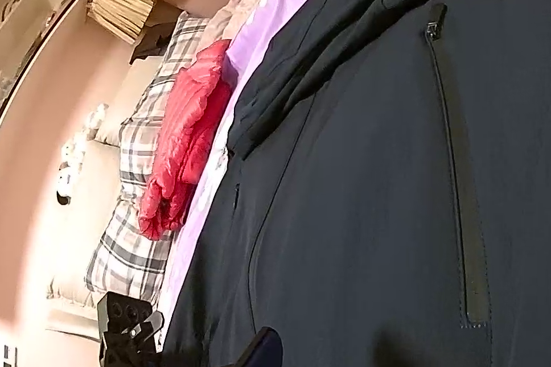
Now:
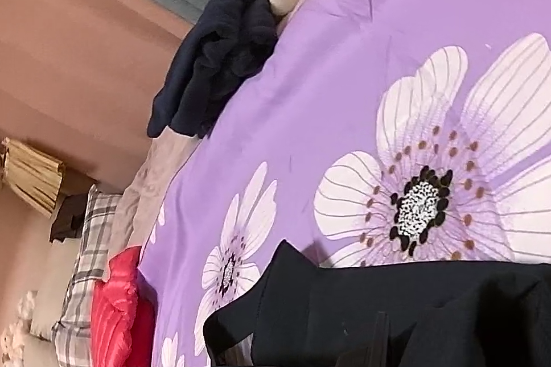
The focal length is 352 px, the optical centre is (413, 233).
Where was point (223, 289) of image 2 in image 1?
hidden
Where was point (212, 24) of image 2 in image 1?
out of view
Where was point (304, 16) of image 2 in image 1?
out of view
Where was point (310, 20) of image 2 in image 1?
out of view
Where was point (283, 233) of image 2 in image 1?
out of view
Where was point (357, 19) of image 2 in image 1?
out of view
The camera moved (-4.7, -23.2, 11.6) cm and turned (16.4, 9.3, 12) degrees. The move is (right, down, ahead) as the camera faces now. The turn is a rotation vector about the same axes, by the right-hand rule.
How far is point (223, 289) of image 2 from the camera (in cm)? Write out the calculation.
Same point in image 1: hidden, so can't triangulate
Depth ≈ 38.6 cm
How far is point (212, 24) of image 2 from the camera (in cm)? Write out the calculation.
Same point in image 1: out of view, so can't triangulate
Depth ≈ 34.2 cm
